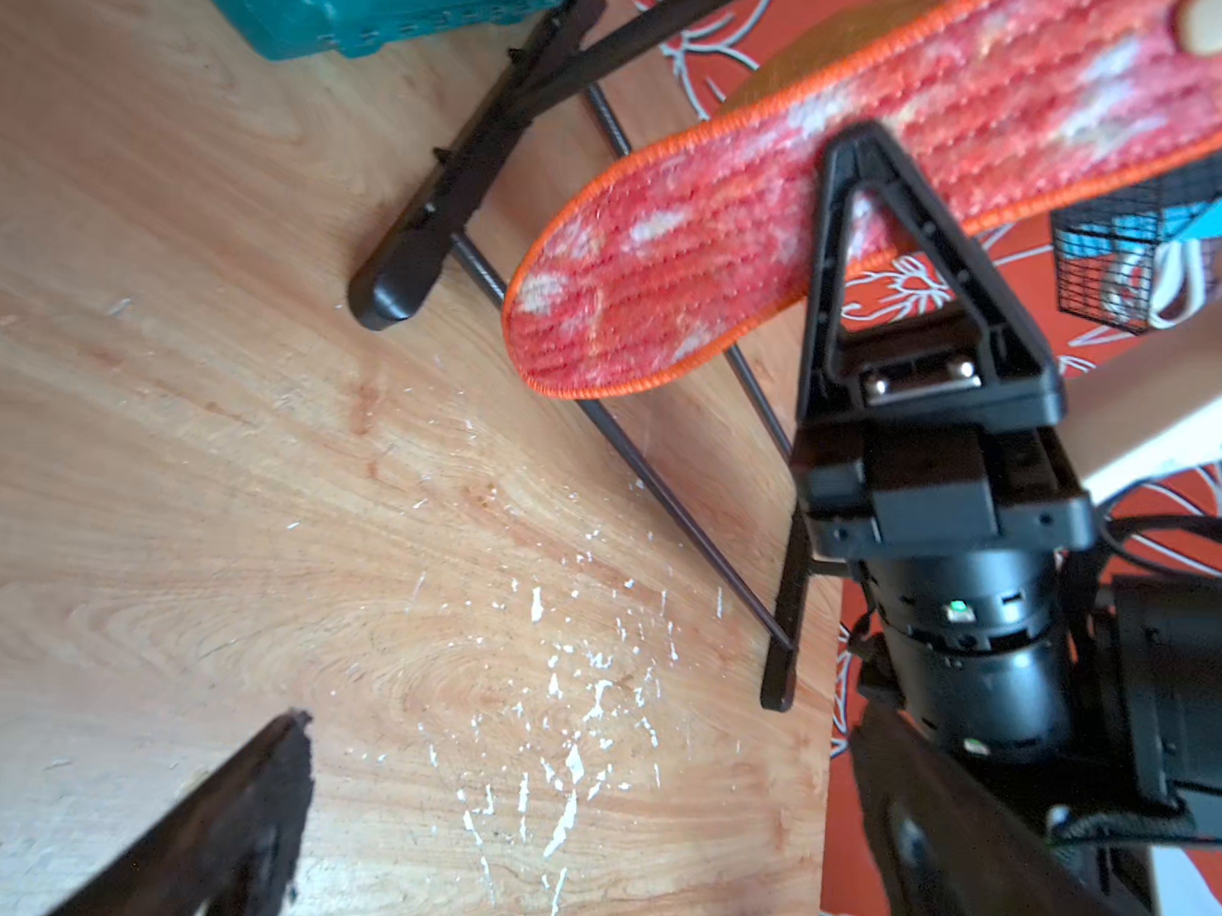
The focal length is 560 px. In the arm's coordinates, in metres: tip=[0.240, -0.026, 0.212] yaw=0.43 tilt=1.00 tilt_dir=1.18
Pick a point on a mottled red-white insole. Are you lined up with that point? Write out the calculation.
Mottled red-white insole: pixel (1042, 96)
Spot straight below the gripper: (199, 609)
Gap right in the image ~ 0.117 m
Gap up in the image ~ 0.142 m
Image right, in the arm's axes = (cos(yaw), sin(yaw)) = (cos(0.43), sin(0.43)) = (0.909, 0.417)
Image up, in the arm's axes = (-sin(yaw), cos(yaw)) = (-0.417, 0.909)
Move = gap right * image right + gap up * image up = 0.117 * (0.909, 0.417) + 0.142 * (-0.417, 0.909) = (0.047, 0.178) m
Target = tip + move = (0.240, -0.026) + (0.047, 0.178) = (0.287, 0.152) m
Length of the move = sqrt(0.047**2 + 0.178**2) = 0.184 m
Lined up (within 0.02 m)? 0.184 >= 0.02, so no
